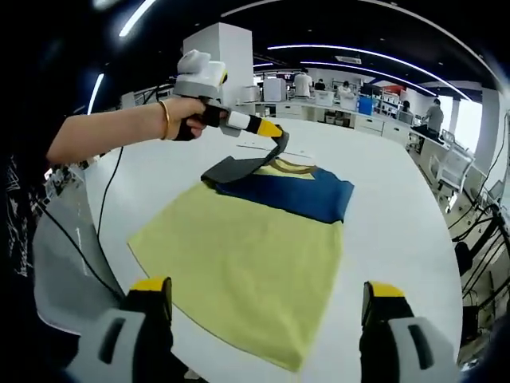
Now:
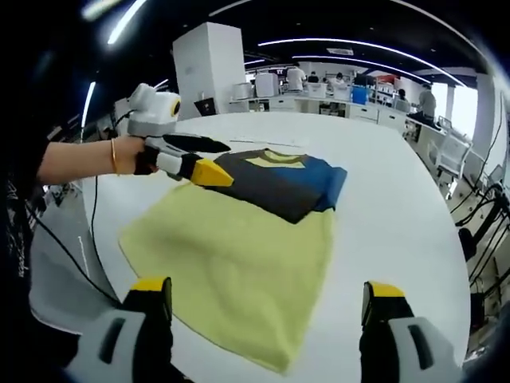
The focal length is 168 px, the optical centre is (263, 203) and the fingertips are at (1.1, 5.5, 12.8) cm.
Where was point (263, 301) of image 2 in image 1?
[276, 302]
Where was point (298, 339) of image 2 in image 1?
[310, 338]
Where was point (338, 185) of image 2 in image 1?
[346, 198]
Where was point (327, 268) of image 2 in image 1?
[336, 277]
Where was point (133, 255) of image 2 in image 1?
[142, 254]
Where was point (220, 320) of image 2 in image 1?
[232, 319]
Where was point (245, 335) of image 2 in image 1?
[258, 334]
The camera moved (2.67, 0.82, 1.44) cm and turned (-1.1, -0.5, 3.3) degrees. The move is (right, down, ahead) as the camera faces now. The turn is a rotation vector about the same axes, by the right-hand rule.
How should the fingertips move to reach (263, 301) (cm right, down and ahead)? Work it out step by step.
Same point in image 1: (276, 302)
Lens distortion: too large to triangulate
Estimated depth ≈ 16.6 cm
Right of the camera ≈ 0.0 cm
Down from the camera ≈ 10.9 cm
Offset = (right, down, depth) - fingertips = (0.0, 10.9, 16.6) - (1.1, 5.5, 12.8) = (-1.1, 5.4, 3.8) cm
If I closed now, would that point be between the fingertips? no
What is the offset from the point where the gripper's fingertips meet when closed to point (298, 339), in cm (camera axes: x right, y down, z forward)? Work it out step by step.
Same point in image 1: (310, 338)
Lens distortion: too large to triangulate
Estimated depth ≈ 12.7 cm
Right of the camera ≈ 3.5 cm
Down from the camera ≈ 13.7 cm
Offset = (right, down, depth) - fingertips = (3.5, 13.7, 12.7) - (1.1, 5.5, 12.8) = (2.4, 8.2, -0.1) cm
If I closed now, would that point be between the fingertips? no
